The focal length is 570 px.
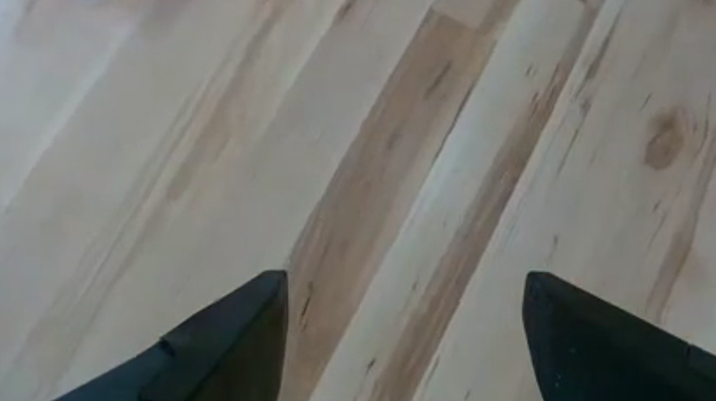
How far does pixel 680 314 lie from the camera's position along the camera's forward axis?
0.288m

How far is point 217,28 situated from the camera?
305mm

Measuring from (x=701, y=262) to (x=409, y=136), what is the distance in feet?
0.551

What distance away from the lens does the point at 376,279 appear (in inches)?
11.06

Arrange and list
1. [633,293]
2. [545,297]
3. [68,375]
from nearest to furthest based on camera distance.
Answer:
1. [545,297]
2. [68,375]
3. [633,293]

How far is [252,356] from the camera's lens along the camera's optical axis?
8.1 centimetres

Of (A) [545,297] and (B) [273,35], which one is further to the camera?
(B) [273,35]

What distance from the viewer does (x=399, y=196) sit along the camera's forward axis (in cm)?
29.1

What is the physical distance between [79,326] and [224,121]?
0.121m

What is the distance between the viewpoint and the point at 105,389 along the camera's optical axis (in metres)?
0.062

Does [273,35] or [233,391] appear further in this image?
[273,35]

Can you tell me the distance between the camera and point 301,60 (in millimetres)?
304

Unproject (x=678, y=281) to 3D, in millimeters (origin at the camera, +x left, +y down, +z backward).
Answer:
(-167, 42, -291)

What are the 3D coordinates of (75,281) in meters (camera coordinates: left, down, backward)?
(0.135, 0.039, -0.270)

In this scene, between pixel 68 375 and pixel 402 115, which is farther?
pixel 402 115

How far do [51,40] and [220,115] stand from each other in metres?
0.099

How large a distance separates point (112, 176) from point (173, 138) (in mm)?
35

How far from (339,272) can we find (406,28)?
13.9 centimetres

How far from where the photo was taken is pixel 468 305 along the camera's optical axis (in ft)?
0.922

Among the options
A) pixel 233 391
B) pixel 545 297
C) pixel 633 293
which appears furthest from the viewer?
pixel 633 293

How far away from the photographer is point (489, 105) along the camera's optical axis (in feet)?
1.003

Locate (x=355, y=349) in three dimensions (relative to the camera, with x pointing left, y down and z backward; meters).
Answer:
(0.001, 0.072, -0.273)

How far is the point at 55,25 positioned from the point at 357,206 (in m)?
0.187
